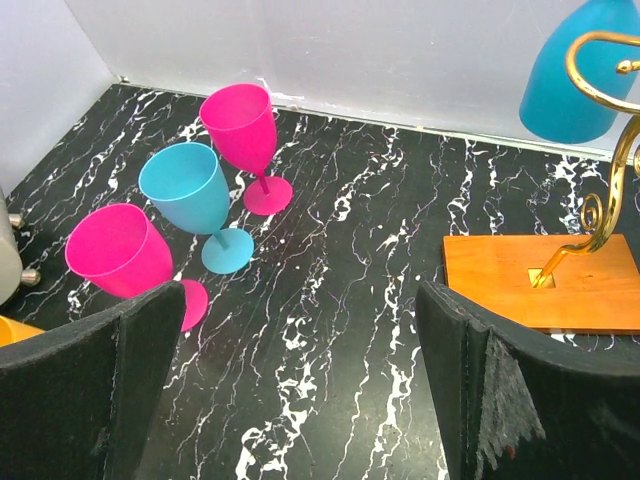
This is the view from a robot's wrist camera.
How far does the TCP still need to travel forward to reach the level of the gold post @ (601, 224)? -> The forward distance from the fingertips along the approach axis to the gold post @ (601, 224) is 13.2 cm.
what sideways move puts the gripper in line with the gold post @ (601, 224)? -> The lateral offset of the gold post @ (601, 224) from the gripper fingertips is 24.4 cm to the right.
